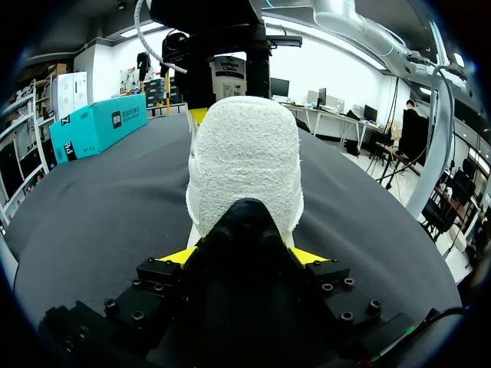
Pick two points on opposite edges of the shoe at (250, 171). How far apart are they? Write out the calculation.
Physical span ≈ 6.0 cm
Edge pixels: (188, 172), (300, 171)
Apparent span = sqrt((300 - 188)^2 + (172 - 171)^2) = 112 px
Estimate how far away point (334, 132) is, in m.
3.309
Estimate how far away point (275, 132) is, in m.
0.073
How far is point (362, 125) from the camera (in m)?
2.877
